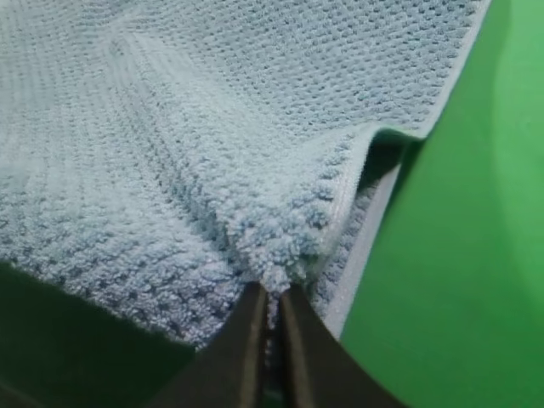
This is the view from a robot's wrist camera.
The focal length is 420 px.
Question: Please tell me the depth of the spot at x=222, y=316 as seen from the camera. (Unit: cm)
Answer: The depth is 12.6 cm.

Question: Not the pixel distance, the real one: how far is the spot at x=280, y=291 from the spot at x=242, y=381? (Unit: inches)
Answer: 1.6 in

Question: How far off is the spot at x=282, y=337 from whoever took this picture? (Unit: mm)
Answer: I'd say 101 mm.

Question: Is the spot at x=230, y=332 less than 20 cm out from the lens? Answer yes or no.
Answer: yes

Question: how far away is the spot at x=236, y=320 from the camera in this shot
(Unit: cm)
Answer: Looks like 9.5 cm.

